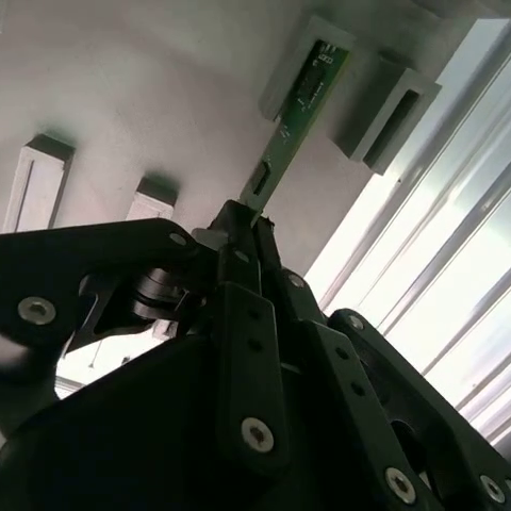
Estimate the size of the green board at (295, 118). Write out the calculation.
Physical size ≈ 6.0 cm
Edge pixels: (250, 205), (334, 46)
Apparent size = √((334 − 250)² + (205 − 46)²) = 180 px
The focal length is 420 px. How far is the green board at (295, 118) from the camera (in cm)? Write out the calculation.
Depth = focal length × physical size ÷ apparent size = 420 × 6.0 ÷ 180 = 14.0 cm
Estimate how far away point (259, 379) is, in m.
0.07
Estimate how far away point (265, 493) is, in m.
0.06
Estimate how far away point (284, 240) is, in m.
0.20
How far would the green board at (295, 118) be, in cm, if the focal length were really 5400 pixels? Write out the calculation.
Depth = focal length × physical size ÷ apparent size = 5400 × 6.0 ÷ 180 = 180.0 cm
